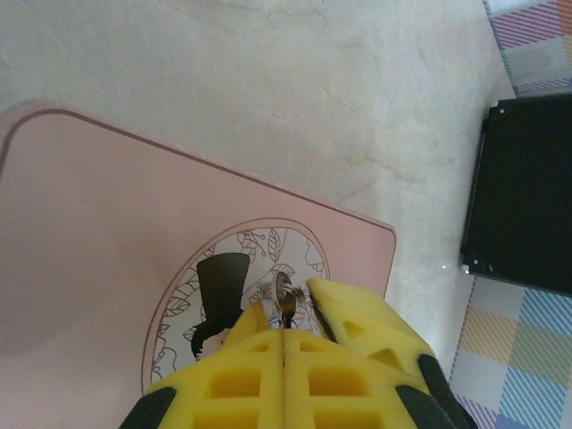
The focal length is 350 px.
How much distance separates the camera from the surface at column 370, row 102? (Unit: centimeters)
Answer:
Roughly 36.5cm
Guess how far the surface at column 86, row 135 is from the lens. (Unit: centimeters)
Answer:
Roughly 11.2cm
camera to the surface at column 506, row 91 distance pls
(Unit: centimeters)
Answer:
Roughly 67.7cm
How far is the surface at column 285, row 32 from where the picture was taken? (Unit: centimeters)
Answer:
Roughly 27.4cm
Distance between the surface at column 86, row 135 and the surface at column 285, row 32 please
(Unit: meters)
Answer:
Roughly 0.211m
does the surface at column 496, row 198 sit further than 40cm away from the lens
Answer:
Yes
